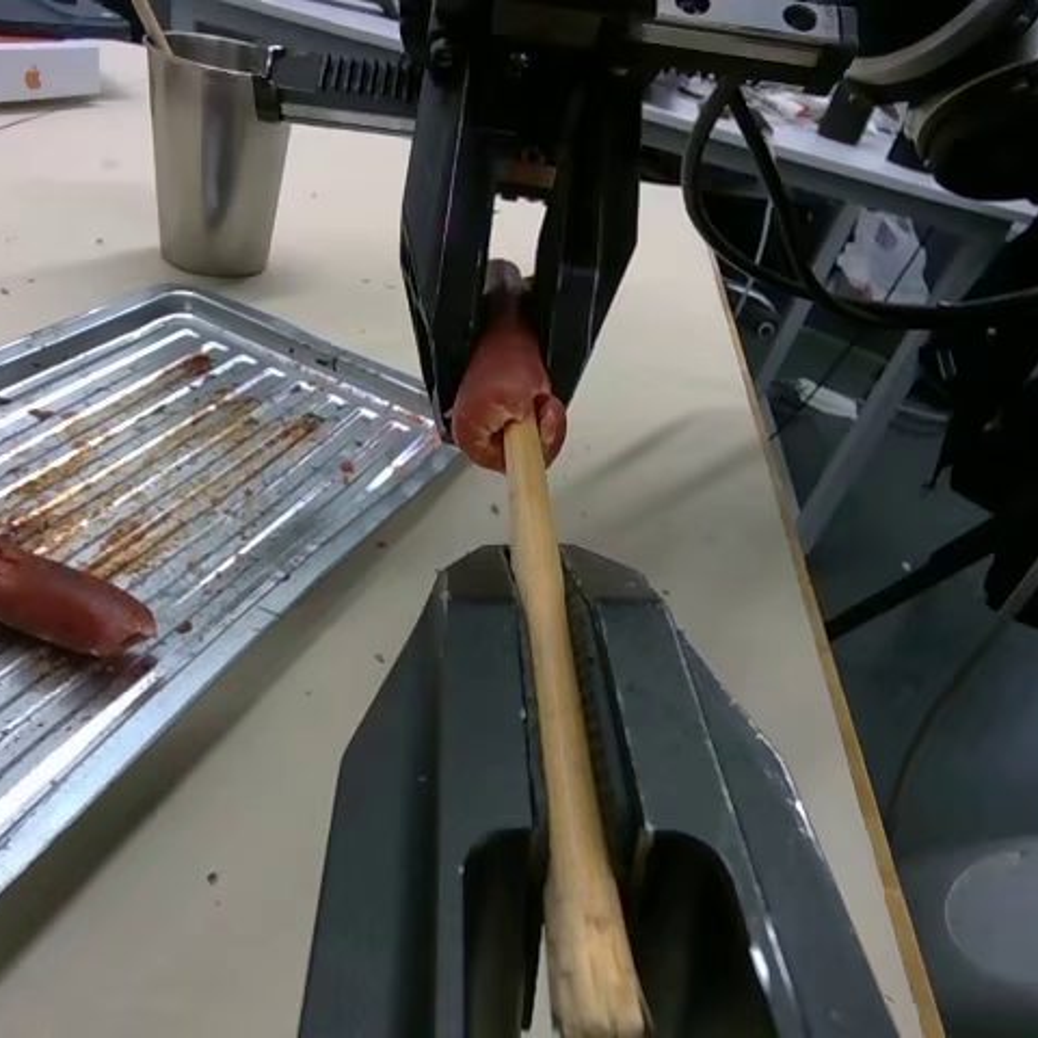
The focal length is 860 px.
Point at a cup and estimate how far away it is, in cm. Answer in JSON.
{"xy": [219, 152], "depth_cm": 35.7}
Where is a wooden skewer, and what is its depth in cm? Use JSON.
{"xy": [537, 569], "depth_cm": 8.9}
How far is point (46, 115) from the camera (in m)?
0.52
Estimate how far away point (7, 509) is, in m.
0.23
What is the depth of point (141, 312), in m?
0.33
